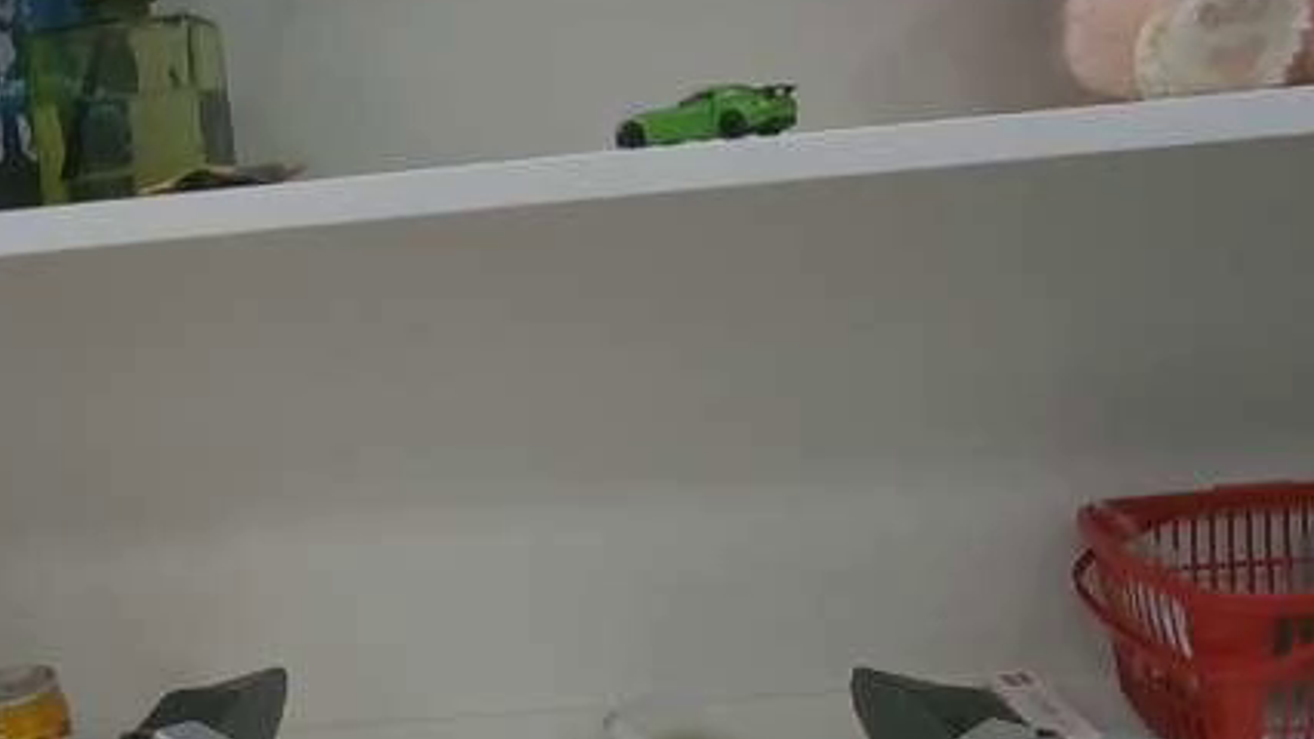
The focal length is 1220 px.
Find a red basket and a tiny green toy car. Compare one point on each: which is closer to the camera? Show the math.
Red basket: pixel (1287, 666), depth: about 57.0 cm
Tiny green toy car: pixel (727, 112), depth: about 51.5 cm
Depths: 51.5 < 57.0
Closer to the camera: tiny green toy car
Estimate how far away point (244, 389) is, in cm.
75.7
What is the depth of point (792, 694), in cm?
77.6
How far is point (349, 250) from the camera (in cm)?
73.3
